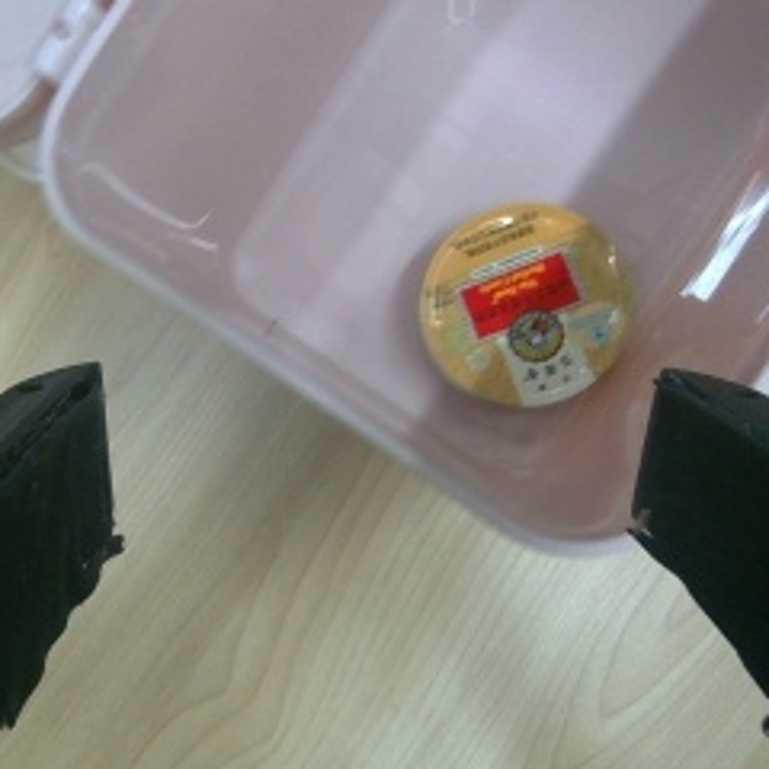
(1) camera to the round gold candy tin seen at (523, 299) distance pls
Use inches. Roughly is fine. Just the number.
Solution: 10
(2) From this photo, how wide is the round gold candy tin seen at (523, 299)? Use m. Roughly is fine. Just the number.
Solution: 0.07
